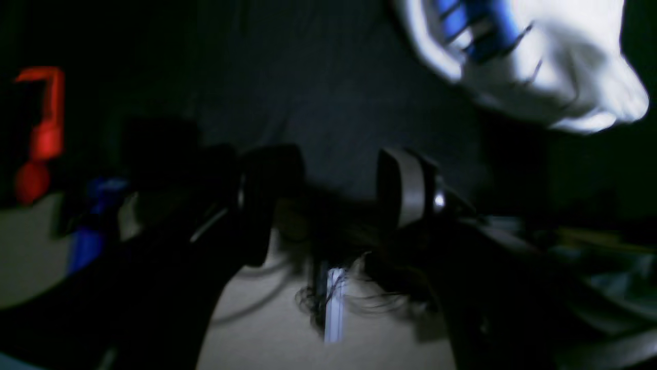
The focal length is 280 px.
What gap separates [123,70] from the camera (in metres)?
0.19

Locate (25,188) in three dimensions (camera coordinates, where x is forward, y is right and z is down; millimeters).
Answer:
(166, -188, 1)

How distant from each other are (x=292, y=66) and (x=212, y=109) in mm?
71

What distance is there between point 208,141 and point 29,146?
0.11m

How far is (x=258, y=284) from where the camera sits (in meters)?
0.21

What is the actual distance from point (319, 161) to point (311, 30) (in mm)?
107

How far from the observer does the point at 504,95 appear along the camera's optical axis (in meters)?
0.25

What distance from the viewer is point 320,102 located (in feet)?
0.74

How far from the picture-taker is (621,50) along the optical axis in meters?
0.30

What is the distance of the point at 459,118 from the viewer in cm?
25.3

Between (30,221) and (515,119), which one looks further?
(515,119)

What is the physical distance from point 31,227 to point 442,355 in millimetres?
328

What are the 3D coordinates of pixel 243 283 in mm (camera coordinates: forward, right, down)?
(210, -68, 72)

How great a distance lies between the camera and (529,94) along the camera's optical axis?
0.24m

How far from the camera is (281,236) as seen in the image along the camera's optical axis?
216mm

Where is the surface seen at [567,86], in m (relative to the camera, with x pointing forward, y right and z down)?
(0.236, 0.201, -0.087)

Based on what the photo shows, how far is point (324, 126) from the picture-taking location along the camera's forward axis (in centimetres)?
22.6

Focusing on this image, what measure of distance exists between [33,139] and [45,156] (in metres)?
0.01

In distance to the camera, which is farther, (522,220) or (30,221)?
(522,220)

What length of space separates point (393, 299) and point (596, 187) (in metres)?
0.25
